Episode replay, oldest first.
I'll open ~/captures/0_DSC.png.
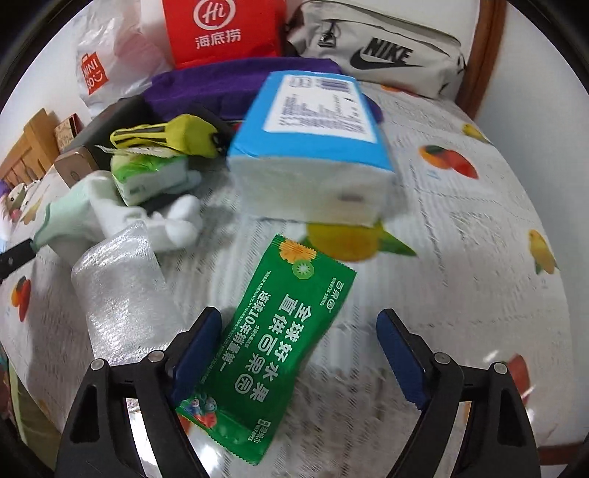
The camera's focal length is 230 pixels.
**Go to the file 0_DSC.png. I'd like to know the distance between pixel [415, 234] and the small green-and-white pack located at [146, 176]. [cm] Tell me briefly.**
My estimate is 19.2 cm.

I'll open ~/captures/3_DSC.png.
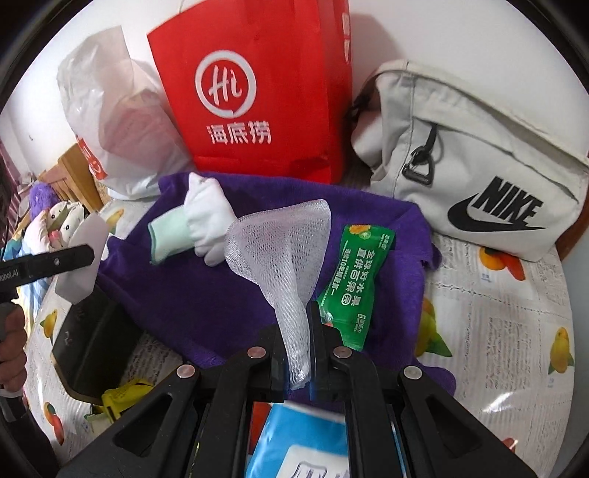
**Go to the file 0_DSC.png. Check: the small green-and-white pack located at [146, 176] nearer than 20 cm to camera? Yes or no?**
Yes.

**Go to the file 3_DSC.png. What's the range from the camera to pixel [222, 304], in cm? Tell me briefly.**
About 20.3 cm from the camera.

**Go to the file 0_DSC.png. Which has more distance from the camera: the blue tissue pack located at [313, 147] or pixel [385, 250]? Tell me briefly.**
Farther: pixel [385, 250]

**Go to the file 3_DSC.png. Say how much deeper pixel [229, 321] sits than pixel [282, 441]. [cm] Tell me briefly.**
Approximately 10.4 cm.

